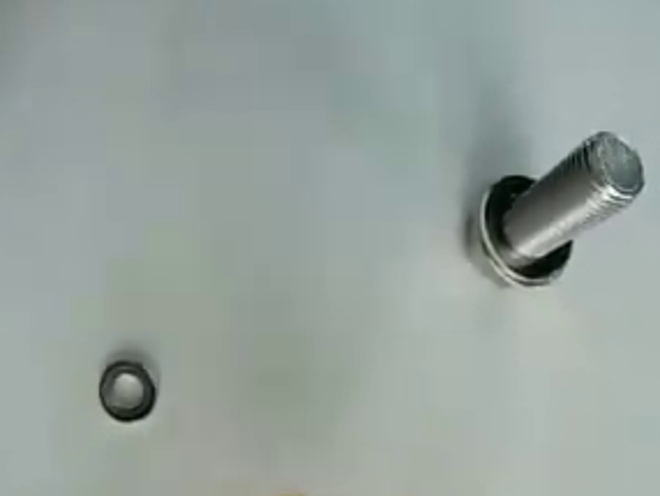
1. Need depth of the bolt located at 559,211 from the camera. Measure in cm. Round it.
12 cm
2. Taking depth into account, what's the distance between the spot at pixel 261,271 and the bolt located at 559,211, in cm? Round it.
9 cm
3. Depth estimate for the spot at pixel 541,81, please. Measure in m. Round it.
0.19 m
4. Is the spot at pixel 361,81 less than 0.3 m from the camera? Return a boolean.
true
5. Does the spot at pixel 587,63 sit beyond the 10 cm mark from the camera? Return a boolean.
true
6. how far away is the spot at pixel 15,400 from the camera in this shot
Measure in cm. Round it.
13 cm
